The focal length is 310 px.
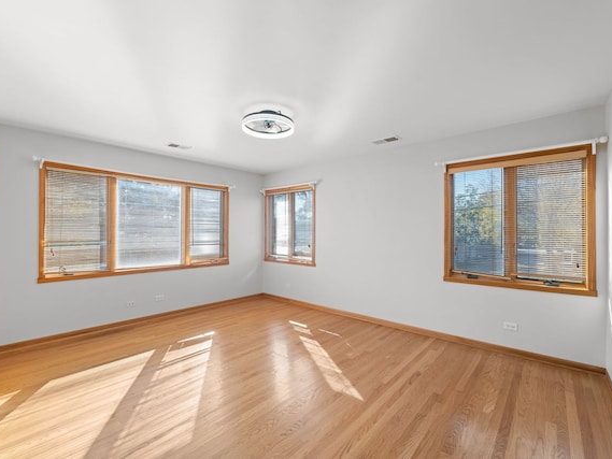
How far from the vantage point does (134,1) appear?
1.61m

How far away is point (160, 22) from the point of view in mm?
1763

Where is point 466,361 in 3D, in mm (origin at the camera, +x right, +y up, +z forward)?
(1669, -1381, 3269)

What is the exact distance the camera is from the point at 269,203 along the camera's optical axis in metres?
6.27

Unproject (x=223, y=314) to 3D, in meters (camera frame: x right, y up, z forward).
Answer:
(-1.34, -1.37, 4.96)

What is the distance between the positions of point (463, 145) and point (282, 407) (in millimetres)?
3509

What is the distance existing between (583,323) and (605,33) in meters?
2.53

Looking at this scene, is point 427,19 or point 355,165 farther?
point 355,165

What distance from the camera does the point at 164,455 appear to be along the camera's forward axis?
1869 millimetres

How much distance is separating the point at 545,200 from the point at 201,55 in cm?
357

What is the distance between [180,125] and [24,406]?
9.42 ft

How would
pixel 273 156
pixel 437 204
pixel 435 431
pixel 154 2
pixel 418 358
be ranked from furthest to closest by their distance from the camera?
1. pixel 273 156
2. pixel 437 204
3. pixel 418 358
4. pixel 435 431
5. pixel 154 2

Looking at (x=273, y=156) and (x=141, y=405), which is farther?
(x=273, y=156)

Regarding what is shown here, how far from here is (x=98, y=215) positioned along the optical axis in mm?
4142

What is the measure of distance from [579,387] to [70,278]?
5522 millimetres

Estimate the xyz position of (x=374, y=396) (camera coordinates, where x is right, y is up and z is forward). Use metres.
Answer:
(0.57, -1.38, 2.57)

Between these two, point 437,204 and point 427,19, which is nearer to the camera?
point 427,19

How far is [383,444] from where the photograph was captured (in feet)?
6.60

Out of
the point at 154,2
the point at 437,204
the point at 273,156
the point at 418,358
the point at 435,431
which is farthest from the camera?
the point at 273,156

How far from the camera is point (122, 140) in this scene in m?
3.98

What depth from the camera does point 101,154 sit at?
4124mm

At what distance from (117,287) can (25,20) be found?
11.2 ft

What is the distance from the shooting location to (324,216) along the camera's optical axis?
531 centimetres
